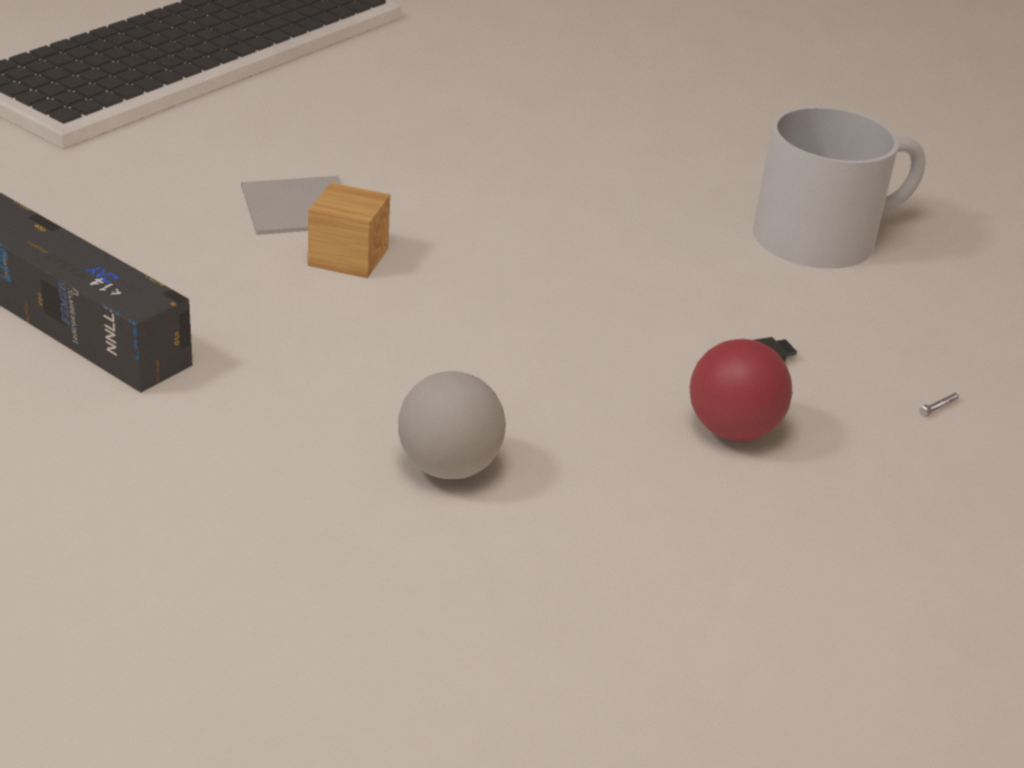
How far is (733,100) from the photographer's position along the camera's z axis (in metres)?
1.243

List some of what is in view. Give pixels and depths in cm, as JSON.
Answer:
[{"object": "ball", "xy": [451, 425], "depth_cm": 78.4}, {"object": "mug", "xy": [828, 192], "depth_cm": 100.1}]

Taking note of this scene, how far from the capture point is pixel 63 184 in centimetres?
104.7

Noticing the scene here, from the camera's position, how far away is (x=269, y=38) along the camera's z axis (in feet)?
4.040

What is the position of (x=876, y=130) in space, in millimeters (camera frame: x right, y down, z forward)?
(246, -171, 1044)

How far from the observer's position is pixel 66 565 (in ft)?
2.441

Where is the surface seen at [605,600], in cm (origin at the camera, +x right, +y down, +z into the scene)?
(4.5, 10.5, 75.3)

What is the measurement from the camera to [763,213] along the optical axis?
1.043 m

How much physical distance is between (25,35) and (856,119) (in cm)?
65.9

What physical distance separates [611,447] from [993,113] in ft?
1.929

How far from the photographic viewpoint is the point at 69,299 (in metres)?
0.867

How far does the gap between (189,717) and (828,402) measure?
422 mm

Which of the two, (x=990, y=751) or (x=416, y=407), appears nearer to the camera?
(x=990, y=751)

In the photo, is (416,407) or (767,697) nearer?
(767,697)

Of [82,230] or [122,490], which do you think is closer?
[122,490]

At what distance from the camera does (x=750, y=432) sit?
84.3 centimetres

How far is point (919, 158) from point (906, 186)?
23mm

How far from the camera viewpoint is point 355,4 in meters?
1.302
